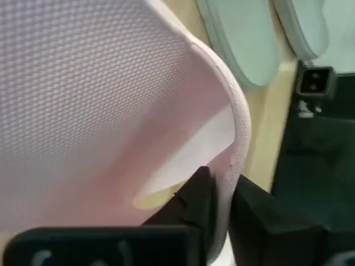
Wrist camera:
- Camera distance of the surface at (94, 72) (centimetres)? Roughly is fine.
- Close to 11 cm.
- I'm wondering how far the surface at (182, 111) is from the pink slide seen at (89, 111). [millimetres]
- Around 48 mm.
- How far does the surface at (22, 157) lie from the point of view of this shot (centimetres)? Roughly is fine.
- Estimated at 12 cm.
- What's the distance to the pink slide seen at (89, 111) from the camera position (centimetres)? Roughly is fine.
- 12 cm or so.
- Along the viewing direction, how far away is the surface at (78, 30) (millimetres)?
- It's 101 mm away.
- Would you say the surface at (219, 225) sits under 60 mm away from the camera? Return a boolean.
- False
